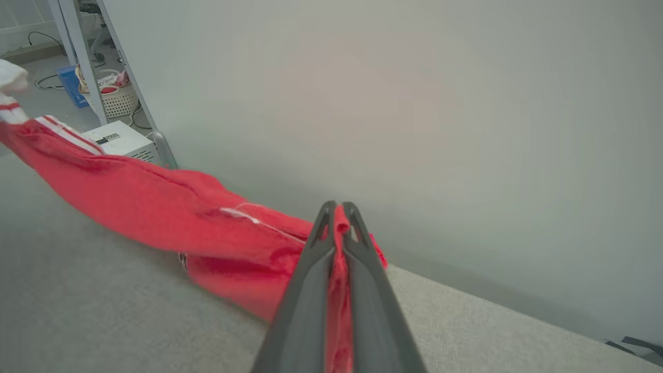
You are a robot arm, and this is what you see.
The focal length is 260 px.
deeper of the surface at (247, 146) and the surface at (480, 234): the surface at (247, 146)
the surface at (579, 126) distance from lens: 0.261 meters
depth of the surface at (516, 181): 0.327 meters
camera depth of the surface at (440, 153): 0.355 meters
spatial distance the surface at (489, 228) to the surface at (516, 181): 0.092 meters
